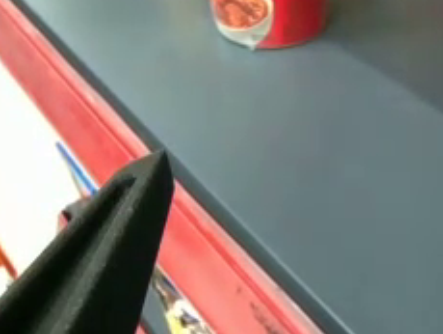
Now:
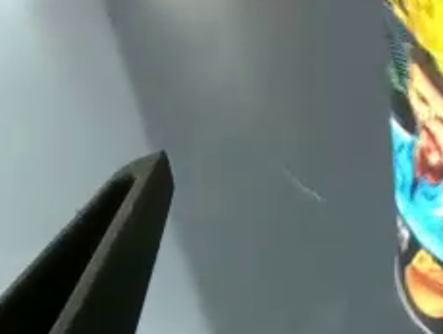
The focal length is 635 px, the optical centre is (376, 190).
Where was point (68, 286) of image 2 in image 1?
on the gripper
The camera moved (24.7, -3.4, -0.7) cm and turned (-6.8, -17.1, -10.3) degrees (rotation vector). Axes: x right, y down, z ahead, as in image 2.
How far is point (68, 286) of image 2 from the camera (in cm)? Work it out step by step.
In image 1: it moves with the camera, so can't triangulate
Estimated depth ~ 8.9 cm
